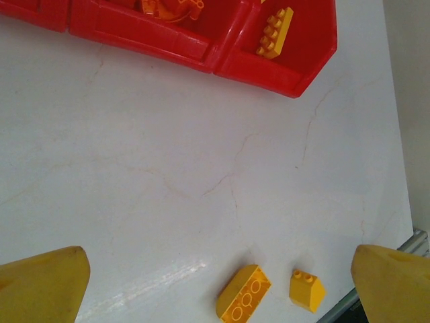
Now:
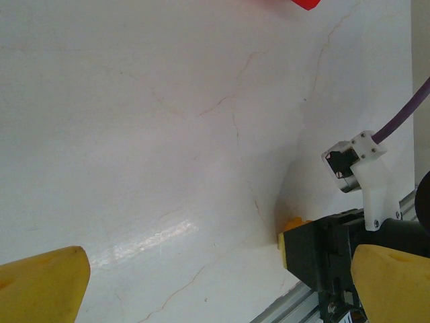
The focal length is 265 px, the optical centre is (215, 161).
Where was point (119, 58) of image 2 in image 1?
[139, 159]
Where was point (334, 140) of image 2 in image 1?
[326, 199]
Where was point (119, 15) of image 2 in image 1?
[139, 126]
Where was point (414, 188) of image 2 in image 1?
[414, 233]
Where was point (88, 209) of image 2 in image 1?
[112, 283]
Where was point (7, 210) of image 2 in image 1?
hidden
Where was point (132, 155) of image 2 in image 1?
[147, 234]
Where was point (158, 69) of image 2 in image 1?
[169, 162]
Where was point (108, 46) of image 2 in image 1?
[130, 151]
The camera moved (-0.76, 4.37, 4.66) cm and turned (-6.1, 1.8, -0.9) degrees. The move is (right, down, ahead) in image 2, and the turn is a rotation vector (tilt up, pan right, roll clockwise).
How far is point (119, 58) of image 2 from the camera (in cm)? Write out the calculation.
In image 1: (139, 159)
Lens distortion: small
Without the rotation = (139, 159) rotated by (6.1, -1.8, 0.9) degrees = (130, 129)
Parallax in y = 129 - 58 = 71 px
Pixels from centre = 129 - 161 = -32 px
Depth = (focal length * move down - pixels from centre * move ahead) / parallax = (265 * 4.37 - (-32) * 4.66) / 71 = (1158.05 - (-149.12)) / 71 = 1307.17 / 71 = 18.4 cm
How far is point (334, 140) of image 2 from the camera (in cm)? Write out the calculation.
In image 1: (326, 199)
Lens distortion: small
Without the rotation = (326, 199) rotated by (6.1, -1.8, 0.9) degrees = (315, 172)
Parallax in y = 172 - 140 = 32 px
Pixels from centre = 172 - 161 = 11 px
Depth = (focal length * move down - pixels from centre * move ahead) / parallax = (265 * 4.37 - 11 * 4.66) / 32 = (1158.05 - 51.26) / 32 = 1106.79 / 32 = 34.6 cm
